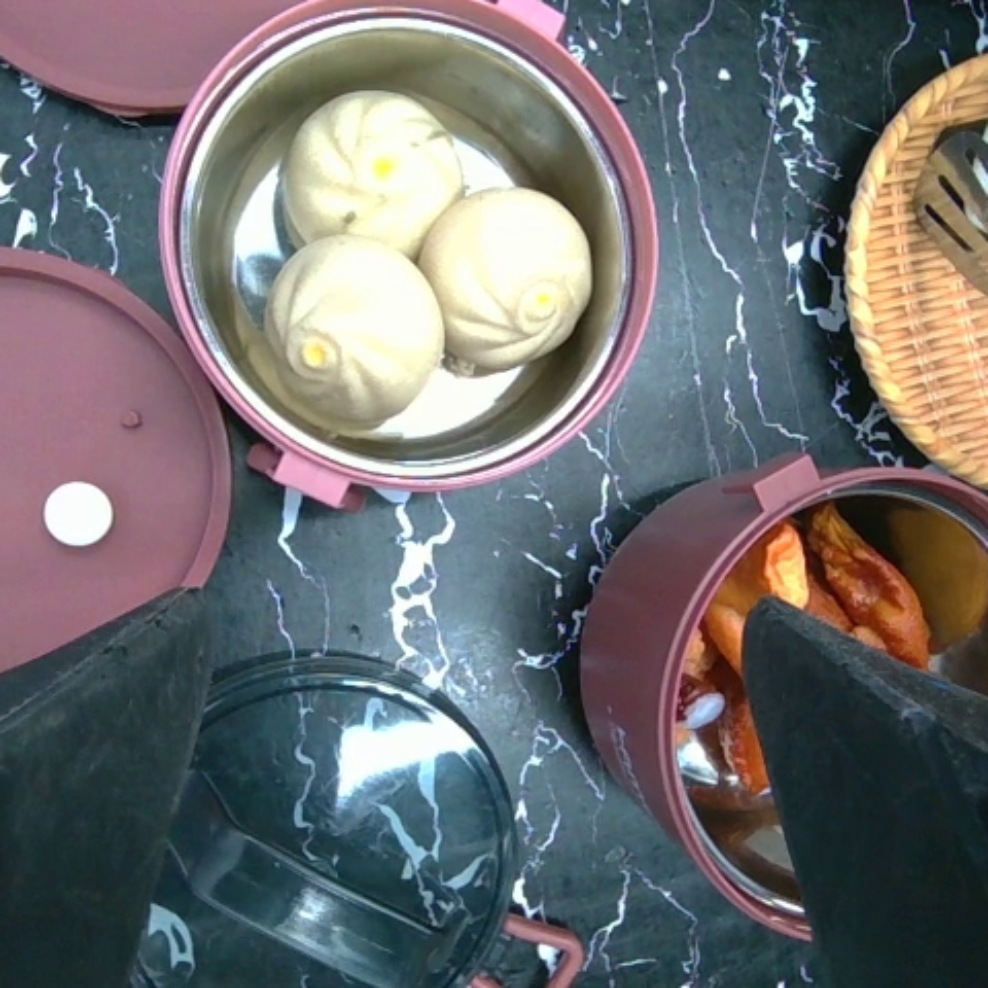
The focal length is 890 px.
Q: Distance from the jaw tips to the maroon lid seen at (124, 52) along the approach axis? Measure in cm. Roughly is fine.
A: 22 centimetres.
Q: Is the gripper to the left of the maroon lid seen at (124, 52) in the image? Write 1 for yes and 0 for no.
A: 0
